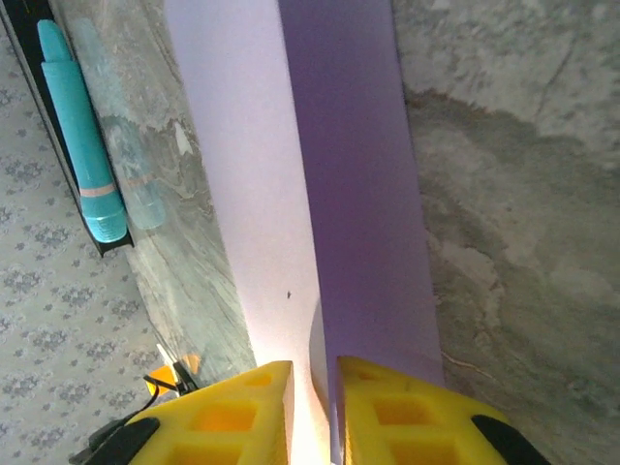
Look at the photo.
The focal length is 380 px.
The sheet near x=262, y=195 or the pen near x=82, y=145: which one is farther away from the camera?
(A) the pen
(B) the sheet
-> A
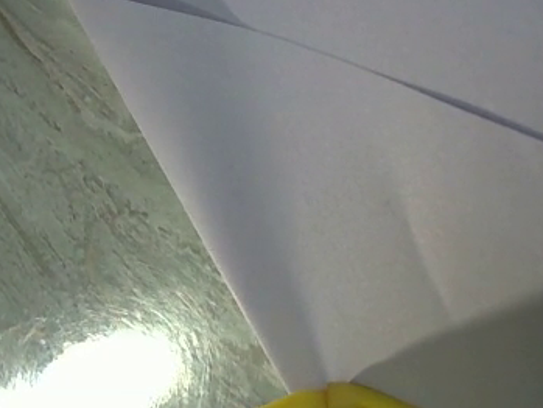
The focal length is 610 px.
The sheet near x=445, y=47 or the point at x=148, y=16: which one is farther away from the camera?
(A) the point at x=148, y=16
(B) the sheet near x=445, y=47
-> A
